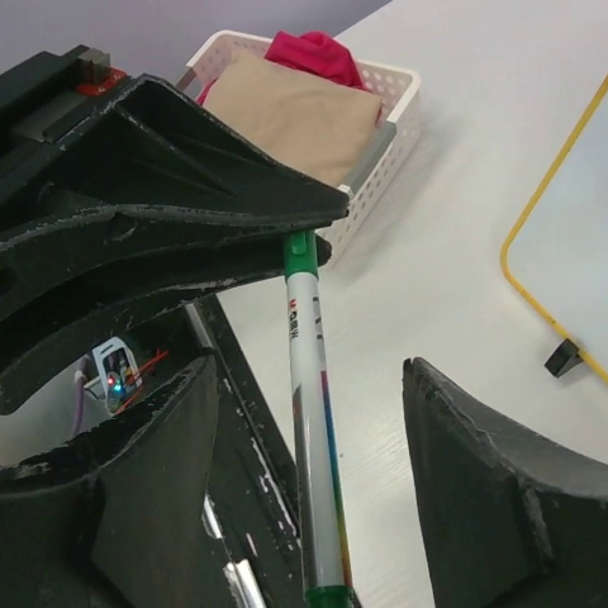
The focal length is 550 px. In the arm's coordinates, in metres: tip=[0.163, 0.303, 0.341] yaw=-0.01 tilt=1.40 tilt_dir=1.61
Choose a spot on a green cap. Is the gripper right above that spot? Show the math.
Green cap: pixel (300, 243)
Going straight down, the gripper lands at: (309, 367)
Gap right in the image ≈ -0.005 m
Gap up in the image ≈ 0.046 m
Image right, in the arm's axes = (cos(yaw), sin(yaw)) = (cos(-0.01), sin(-0.01)) = (1.000, -0.010)
Image up, in the arm's axes = (-sin(yaw), cos(yaw)) = (0.010, 1.000)
Move = gap right · image right + gap up · image up = -0.005 · (1.000, -0.010) + 0.046 · (0.010, 1.000) = (-0.005, 0.046) m
New position = tip + move = (0.163, 0.303) + (-0.005, 0.046) = (0.158, 0.349) m
Length of the move = √((-0.005)² + 0.046²) = 0.046 m
Lined up (within 0.02 m)? 0.046 ≥ 0.02, so no
